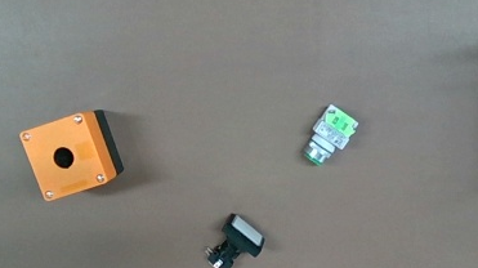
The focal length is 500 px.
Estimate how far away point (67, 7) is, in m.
0.551
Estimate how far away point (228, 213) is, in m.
0.588
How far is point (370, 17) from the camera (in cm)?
55.0
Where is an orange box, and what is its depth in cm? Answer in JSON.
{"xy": [72, 155], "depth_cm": 51.7}
